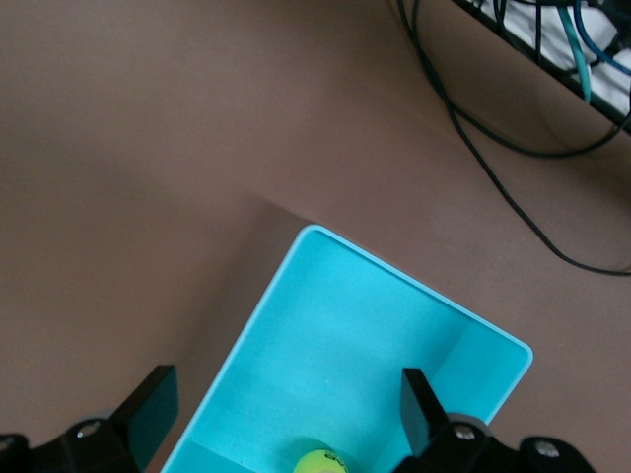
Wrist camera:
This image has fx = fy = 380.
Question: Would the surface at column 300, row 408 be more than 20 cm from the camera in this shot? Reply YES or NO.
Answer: YES

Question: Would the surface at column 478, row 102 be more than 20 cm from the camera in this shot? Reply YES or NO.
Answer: YES

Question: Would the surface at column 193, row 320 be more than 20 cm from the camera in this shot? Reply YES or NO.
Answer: YES

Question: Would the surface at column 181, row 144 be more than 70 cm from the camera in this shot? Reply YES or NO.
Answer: NO

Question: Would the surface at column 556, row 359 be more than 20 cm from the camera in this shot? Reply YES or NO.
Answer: YES

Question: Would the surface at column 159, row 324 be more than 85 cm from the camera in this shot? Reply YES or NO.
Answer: NO

